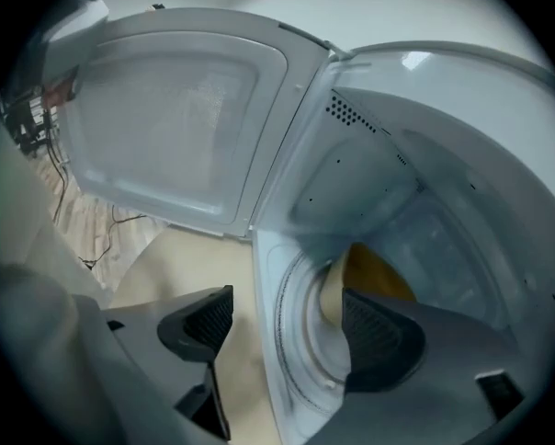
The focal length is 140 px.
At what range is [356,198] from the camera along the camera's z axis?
0.675 ft

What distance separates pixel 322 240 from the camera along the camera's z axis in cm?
23.9

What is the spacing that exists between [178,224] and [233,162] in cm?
13.5

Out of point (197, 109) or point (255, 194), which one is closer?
point (197, 109)

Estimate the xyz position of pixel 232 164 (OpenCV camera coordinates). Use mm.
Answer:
(-46, -60, 134)

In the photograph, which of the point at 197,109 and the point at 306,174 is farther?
the point at 306,174

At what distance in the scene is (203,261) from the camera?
0.185 m

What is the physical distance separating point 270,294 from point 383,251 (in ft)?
0.872

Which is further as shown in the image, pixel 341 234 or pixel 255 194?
pixel 341 234

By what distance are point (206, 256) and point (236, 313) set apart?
0.091m

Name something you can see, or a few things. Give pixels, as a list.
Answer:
- glass turntable (300, 351)
- container (376, 274)

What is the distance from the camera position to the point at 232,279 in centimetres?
18.5

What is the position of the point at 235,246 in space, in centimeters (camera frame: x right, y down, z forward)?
(-6.7, 3.9, 21.5)

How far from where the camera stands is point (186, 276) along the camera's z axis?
0.538ft

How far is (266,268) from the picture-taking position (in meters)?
0.171

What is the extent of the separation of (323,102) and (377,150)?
0.092 metres

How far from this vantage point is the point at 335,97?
83 millimetres

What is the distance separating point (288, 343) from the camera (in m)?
0.124
